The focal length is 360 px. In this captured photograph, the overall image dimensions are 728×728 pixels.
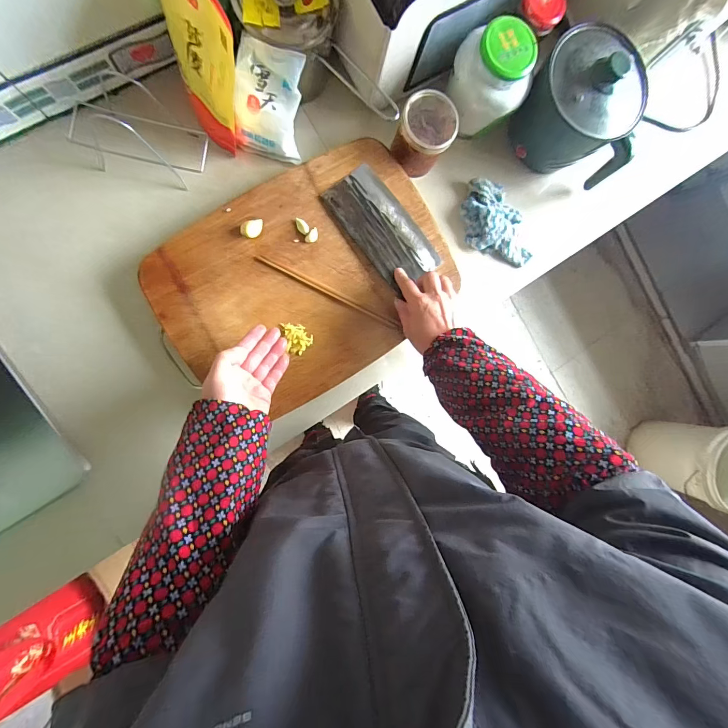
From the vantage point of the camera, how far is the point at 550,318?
1478 millimetres

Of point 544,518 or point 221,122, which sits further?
point 221,122

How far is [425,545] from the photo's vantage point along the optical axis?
230 millimetres

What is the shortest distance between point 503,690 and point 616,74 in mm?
719

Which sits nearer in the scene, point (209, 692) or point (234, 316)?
point (209, 692)

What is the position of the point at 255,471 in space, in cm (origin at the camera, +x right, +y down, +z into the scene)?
(-11.6, 11.5, 38.0)

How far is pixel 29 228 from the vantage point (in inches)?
19.95

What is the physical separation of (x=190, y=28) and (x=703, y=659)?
0.676 m

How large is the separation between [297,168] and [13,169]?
39.3cm

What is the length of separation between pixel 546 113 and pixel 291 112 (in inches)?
15.16

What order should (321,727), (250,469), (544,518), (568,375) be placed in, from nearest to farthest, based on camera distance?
1. (321,727)
2. (544,518)
3. (250,469)
4. (568,375)

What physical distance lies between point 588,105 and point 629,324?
1.383m

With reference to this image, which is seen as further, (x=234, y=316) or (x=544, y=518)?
(x=234, y=316)

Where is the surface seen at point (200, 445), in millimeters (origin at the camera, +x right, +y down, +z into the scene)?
(-170, 84, 368)

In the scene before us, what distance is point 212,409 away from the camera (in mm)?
381

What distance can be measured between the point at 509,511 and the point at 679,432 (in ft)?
5.499

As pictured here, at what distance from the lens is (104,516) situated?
582 millimetres

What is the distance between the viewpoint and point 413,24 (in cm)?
48.9

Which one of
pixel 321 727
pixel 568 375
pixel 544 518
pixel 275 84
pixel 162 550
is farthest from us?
pixel 568 375

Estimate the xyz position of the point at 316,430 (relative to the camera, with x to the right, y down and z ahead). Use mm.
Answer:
(-169, 237, 1267)

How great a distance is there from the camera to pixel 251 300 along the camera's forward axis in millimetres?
526

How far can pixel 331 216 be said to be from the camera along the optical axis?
54.2cm

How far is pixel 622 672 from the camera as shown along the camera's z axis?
15.3 cm
